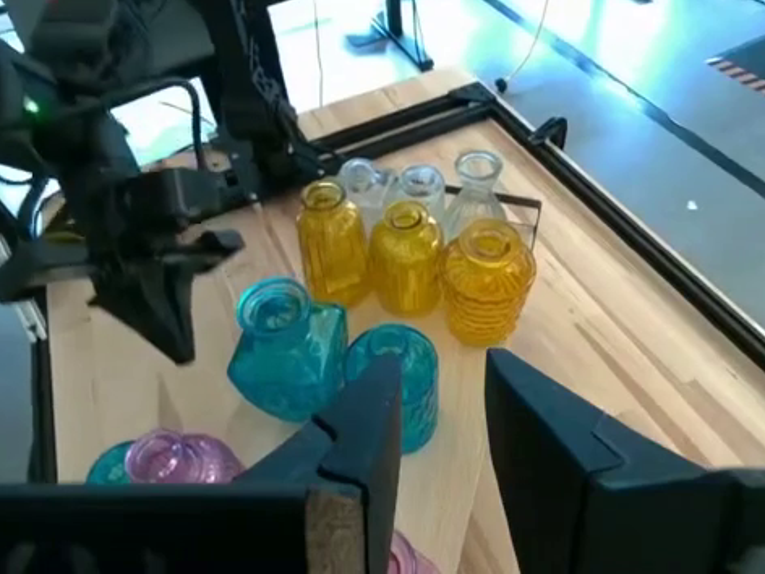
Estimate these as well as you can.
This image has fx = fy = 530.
[request] Let me know the depth of the small teal vase at pixel (388, 339).
[reply] Around 33.9 centimeters.
[request] What's the fingertip-to-target distance if the target is the square-bodied teal vase at pixel (287, 360)?
[reply] Distance is 23.3 centimeters.
[request] Relative to my gripper, is the small teal vase at pixel (388, 339) on the left or the right?
[reply] Left, as far as I can tell.
